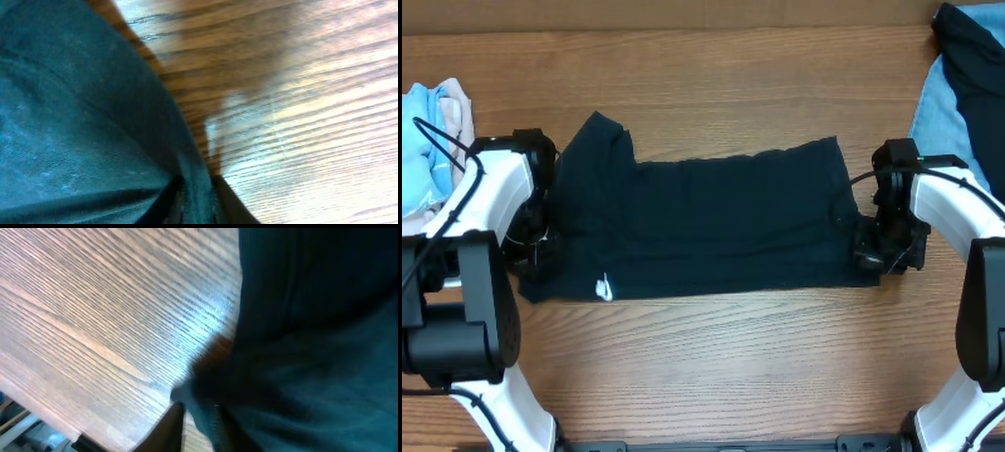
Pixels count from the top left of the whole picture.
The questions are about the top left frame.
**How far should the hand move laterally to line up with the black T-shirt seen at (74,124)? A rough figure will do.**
Left by 4 cm.

